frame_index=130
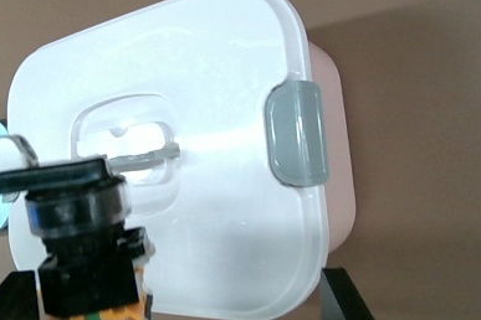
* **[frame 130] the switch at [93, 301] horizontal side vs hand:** left
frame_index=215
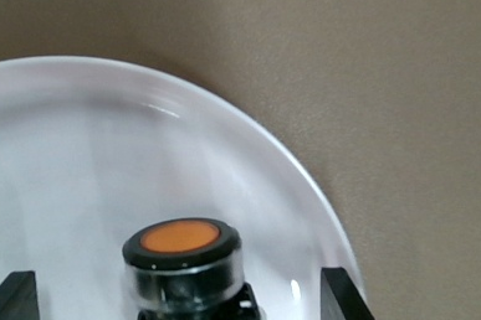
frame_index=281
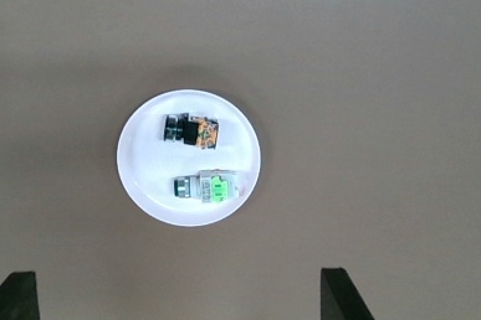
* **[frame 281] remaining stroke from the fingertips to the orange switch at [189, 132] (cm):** 44
